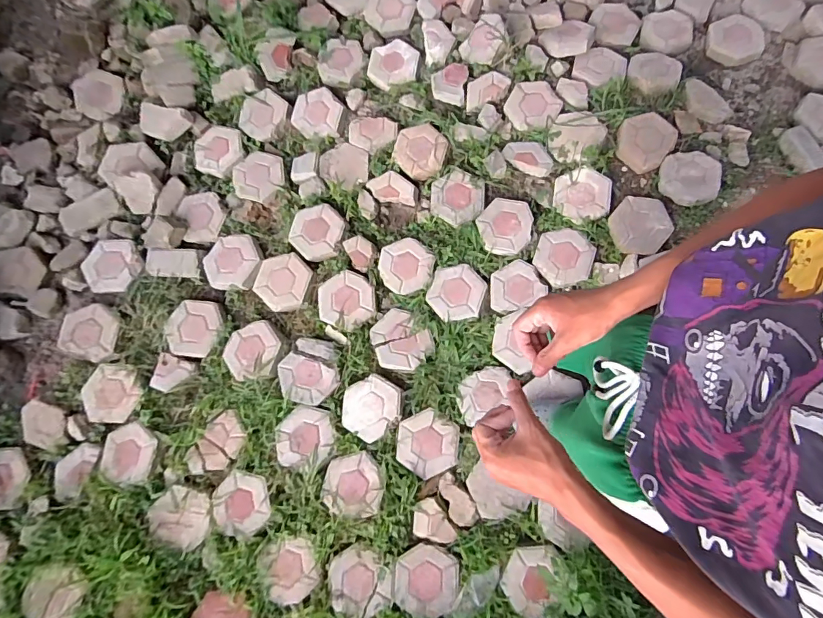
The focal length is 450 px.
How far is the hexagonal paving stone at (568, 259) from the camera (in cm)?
158.5
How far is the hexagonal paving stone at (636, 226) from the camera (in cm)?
157.2
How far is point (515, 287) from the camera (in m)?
1.56
